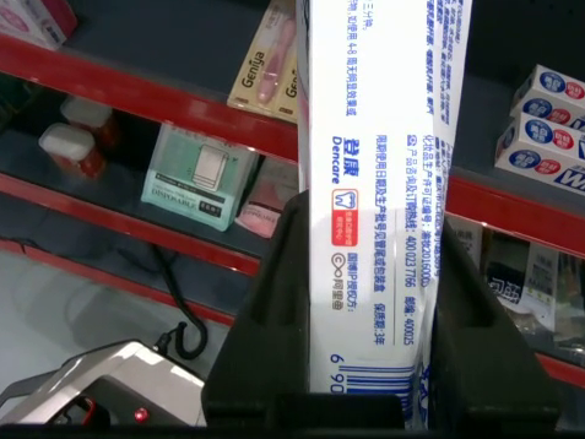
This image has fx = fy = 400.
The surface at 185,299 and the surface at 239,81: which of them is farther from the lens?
the surface at 185,299
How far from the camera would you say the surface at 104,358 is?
963 millimeters
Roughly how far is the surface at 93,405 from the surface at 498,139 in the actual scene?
957 millimeters
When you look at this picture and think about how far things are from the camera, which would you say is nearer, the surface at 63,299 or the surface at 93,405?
the surface at 93,405
